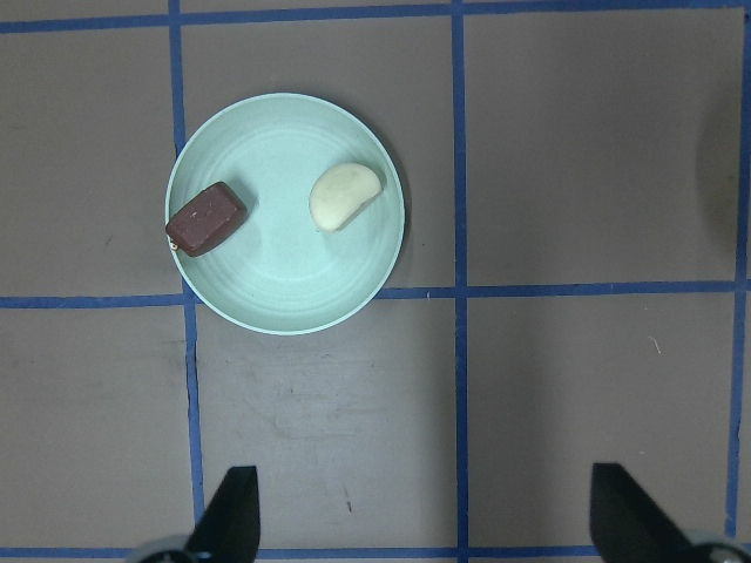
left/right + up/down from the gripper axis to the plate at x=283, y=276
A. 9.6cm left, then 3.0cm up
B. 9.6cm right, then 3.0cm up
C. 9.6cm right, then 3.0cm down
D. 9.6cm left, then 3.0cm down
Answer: A. 9.6cm left, then 3.0cm up
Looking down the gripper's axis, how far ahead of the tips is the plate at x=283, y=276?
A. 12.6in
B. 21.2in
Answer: A. 12.6in
